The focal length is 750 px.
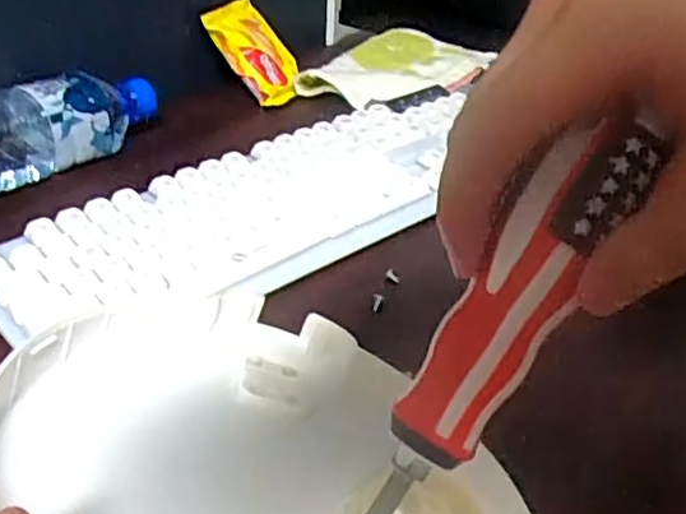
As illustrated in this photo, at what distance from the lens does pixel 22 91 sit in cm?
52.6

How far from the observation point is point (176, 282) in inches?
16.30

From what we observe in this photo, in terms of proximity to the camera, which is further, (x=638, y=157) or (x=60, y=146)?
(x=60, y=146)

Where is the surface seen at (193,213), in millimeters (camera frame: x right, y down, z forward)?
(-93, -27, 464)

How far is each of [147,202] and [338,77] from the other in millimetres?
272

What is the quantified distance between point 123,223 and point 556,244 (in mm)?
326

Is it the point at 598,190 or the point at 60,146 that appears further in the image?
the point at 60,146

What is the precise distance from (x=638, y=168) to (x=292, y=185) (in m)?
0.327

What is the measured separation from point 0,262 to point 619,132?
0.350 metres

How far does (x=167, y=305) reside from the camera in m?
0.394

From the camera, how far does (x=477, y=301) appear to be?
196 millimetres

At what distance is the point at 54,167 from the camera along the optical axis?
1.760 ft

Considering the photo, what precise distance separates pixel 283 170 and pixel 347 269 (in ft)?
0.310

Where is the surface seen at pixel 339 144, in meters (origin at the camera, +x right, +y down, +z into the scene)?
(-0.002, -0.081, 0.544)

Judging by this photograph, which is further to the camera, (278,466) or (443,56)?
(443,56)

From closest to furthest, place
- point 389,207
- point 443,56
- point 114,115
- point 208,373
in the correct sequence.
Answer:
point 208,373 → point 389,207 → point 114,115 → point 443,56

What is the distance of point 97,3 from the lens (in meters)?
0.610

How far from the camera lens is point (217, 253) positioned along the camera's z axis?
43.6cm

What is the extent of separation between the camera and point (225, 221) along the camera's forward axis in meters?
0.456

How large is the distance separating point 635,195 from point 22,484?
0.666 ft

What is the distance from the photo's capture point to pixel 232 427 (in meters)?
0.308

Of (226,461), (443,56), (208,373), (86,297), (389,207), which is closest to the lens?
(226,461)

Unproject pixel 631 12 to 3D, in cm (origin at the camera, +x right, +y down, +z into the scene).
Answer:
(6.6, -5.6, 17.4)
